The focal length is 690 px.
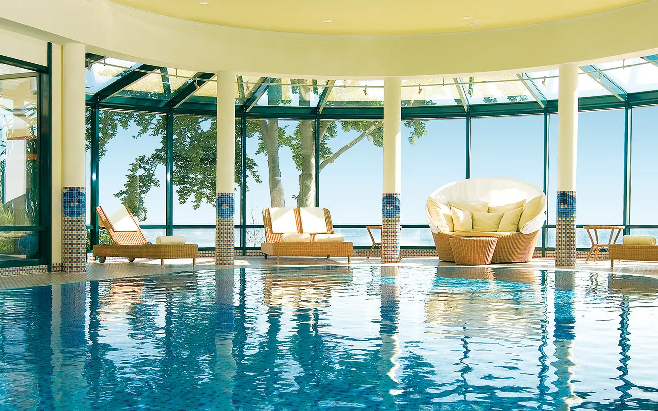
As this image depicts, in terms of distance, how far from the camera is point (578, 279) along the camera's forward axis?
361 inches

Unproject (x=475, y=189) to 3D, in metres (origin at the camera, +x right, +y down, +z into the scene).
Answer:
(2.93, -0.31, 14.03)

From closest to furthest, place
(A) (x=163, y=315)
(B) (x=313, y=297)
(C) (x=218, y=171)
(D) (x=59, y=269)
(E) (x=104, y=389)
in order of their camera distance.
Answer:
(E) (x=104, y=389) → (A) (x=163, y=315) → (B) (x=313, y=297) → (D) (x=59, y=269) → (C) (x=218, y=171)

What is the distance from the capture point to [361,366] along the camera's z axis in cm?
377

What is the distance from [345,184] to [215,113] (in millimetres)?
5120

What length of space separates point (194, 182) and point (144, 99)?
2.61 meters

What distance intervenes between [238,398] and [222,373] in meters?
0.50

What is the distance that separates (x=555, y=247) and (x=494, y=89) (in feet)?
11.7

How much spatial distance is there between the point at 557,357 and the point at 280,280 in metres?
5.19

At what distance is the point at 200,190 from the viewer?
53.2 ft

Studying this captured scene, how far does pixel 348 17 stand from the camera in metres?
11.7

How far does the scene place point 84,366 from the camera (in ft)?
11.9

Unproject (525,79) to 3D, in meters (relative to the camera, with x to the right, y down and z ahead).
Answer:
(4.02, -2.57, 14.53)

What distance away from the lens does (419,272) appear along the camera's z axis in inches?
409

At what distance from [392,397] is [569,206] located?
379 inches

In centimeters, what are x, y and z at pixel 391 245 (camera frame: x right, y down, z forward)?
(119, 77, 1321)

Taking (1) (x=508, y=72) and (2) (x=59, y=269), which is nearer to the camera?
(2) (x=59, y=269)

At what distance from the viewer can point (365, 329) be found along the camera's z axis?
4.98 meters

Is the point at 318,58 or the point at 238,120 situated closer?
the point at 318,58

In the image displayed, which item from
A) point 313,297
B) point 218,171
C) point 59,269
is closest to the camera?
point 313,297

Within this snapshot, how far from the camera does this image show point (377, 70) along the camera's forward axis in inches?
510

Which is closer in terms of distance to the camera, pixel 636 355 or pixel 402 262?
pixel 636 355

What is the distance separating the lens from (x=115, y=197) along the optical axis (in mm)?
17074
